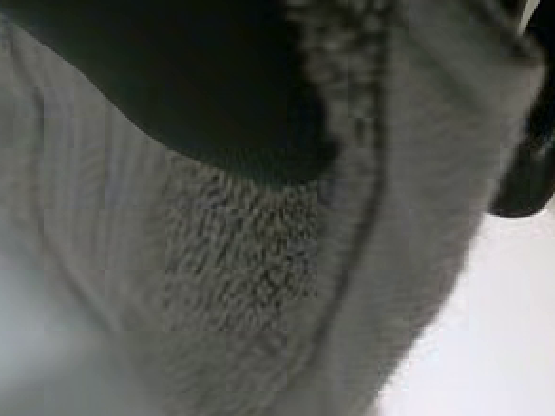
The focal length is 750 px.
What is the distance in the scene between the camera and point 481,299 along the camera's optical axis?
1.827 feet

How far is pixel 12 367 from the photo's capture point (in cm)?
31.4

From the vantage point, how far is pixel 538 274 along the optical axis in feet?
2.084

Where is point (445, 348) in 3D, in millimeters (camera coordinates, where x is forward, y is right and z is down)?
(495, 113, 95)

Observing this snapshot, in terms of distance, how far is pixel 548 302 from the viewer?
61.9 cm

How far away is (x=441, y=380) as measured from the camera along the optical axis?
47.4 centimetres

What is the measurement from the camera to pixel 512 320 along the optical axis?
22.40 inches

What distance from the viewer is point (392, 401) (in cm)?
43.5

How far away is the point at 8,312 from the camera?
0.324 meters

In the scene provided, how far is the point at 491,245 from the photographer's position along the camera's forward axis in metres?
0.612
